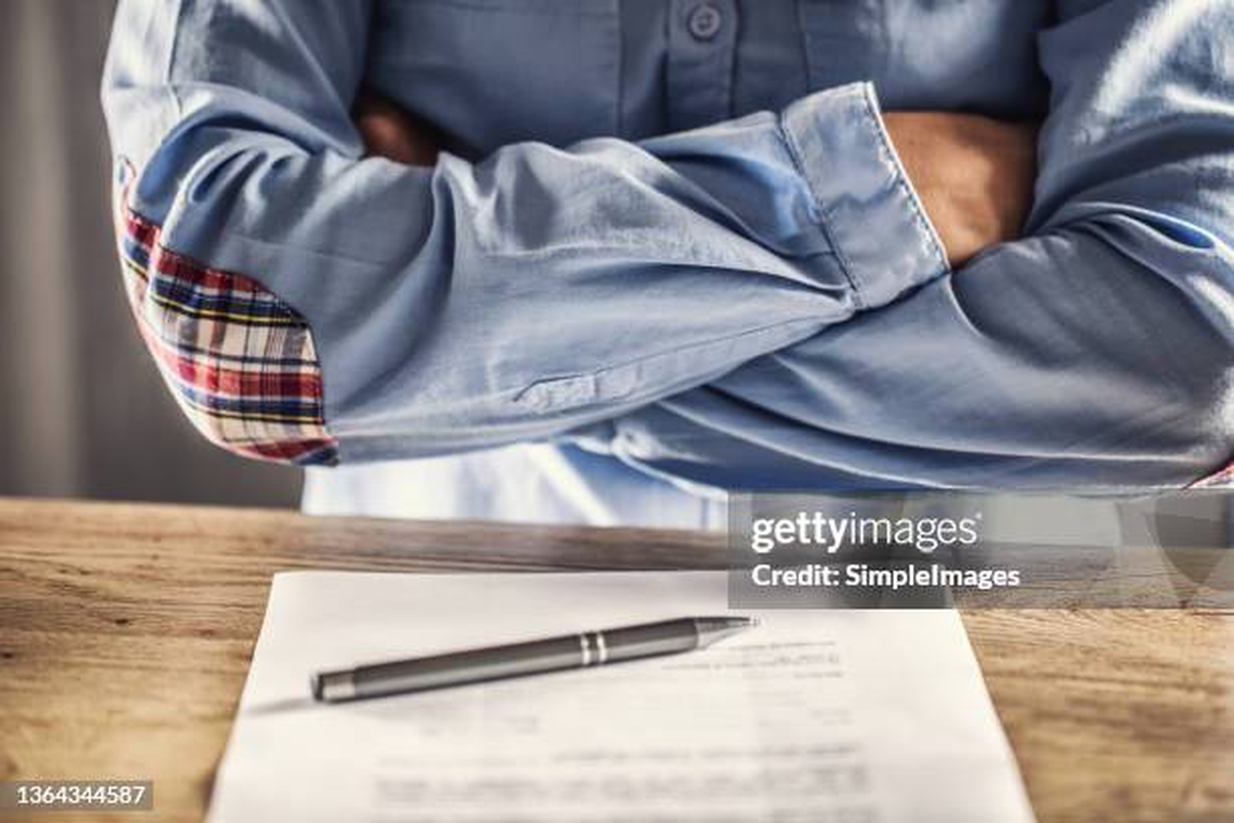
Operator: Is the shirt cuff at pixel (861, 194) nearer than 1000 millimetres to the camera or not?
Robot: yep
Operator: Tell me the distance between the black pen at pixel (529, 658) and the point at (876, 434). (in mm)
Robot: approx. 190 millimetres
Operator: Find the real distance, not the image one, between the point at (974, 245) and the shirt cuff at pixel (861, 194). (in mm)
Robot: approx. 60 millimetres
